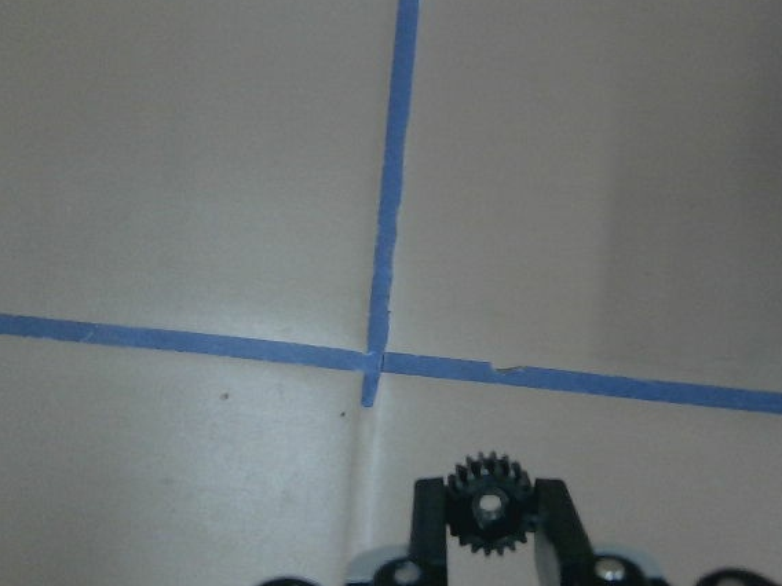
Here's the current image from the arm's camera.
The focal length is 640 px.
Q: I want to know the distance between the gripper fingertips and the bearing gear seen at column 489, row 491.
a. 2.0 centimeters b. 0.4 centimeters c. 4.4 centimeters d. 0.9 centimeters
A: a.
